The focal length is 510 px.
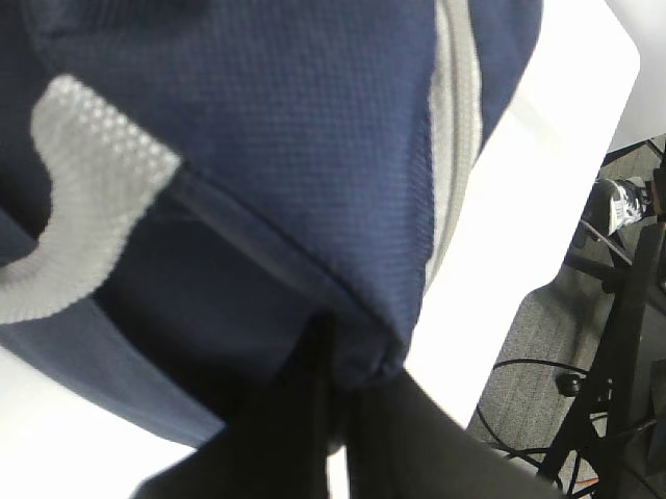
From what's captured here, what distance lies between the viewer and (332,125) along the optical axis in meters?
0.086

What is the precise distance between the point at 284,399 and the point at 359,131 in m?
0.046

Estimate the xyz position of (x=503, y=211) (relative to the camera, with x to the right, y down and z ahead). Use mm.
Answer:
(147, -18, 444)

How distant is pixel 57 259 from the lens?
0.326ft

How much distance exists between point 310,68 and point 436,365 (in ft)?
1.044

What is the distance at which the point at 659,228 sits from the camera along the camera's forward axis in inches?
20.30

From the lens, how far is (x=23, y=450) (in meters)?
0.238

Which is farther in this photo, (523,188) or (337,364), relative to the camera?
(523,188)

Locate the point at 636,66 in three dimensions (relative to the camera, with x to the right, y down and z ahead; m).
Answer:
(0.372, -0.205, 0.633)

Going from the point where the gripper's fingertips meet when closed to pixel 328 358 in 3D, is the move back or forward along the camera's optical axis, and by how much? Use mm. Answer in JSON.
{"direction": "back", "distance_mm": 25}

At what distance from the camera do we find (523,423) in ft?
4.958

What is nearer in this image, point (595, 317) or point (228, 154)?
point (228, 154)

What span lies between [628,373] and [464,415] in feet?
0.656

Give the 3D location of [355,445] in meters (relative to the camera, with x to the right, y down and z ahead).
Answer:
(0.004, 0.038, 0.092)

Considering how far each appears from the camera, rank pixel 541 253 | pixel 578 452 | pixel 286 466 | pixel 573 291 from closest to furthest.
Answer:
pixel 286 466 < pixel 541 253 < pixel 578 452 < pixel 573 291

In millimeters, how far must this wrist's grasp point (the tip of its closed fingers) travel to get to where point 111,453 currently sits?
193

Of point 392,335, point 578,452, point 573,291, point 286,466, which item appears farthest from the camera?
point 573,291

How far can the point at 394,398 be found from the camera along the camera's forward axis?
82mm

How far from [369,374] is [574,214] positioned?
18.12 inches

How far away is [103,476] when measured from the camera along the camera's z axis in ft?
0.827

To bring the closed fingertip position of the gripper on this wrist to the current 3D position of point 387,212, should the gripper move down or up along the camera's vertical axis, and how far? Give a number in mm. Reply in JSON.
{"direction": "up", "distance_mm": 35}

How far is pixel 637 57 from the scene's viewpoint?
2.105 ft

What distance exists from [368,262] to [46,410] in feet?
0.747

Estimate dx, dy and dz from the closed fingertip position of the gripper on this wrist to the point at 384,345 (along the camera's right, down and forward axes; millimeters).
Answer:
(7, -11, -27)

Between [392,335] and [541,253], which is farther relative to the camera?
[541,253]

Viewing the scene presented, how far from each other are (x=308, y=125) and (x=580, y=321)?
1856 mm

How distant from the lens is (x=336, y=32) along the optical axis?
0.282ft
